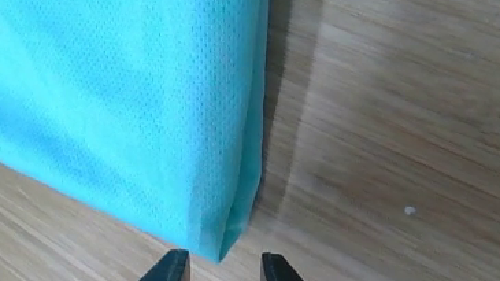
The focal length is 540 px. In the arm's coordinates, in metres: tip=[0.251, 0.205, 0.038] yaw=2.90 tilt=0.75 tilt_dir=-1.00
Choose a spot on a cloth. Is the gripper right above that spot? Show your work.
Cloth: pixel (67, 19)
Going straight down, the gripper lands at: (266, 231)
Offset right in the picture ~ -0.058 m
Offset up in the picture ~ 0.062 m
Picture right, in the arm's axes = (cos(yaw), sin(yaw)) = (cos(2.90), sin(2.90)) = (-0.971, 0.239)
Picture up, in the arm's axes = (-sin(yaw), cos(yaw)) = (-0.239, -0.971)
Move = offset right * picture right + offset up * picture up = -0.058 * (-0.971, 0.239) + 0.062 * (-0.239, -0.971) = (0.042, -0.074) m
Goal = tip + move = (0.251, 0.205) + (0.042, -0.074) = (0.293, 0.131) m
Length of the move = sqrt(0.042**2 + (-0.074)**2) = 0.085 m
Lined up (within 0.02 m)? 0.085 >= 0.02, so no
